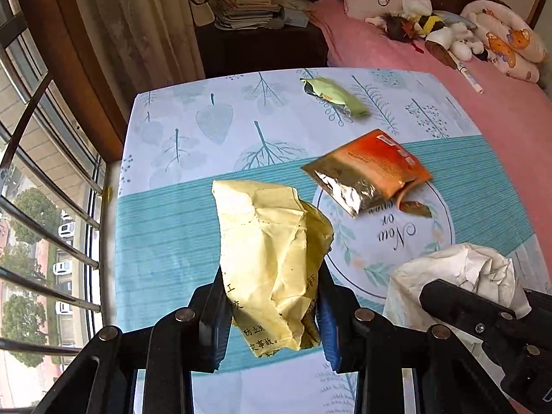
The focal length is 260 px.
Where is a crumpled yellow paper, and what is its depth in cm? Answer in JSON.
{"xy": [273, 250], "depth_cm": 9.1}
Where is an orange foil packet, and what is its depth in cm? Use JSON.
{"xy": [367, 169], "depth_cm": 30.2}
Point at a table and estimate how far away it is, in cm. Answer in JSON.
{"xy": [176, 167], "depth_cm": 32.8}
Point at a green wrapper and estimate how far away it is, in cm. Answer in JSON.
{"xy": [336, 96], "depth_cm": 36.7}
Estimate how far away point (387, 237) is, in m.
0.287
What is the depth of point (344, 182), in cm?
30.2
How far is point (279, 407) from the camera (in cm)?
19.6
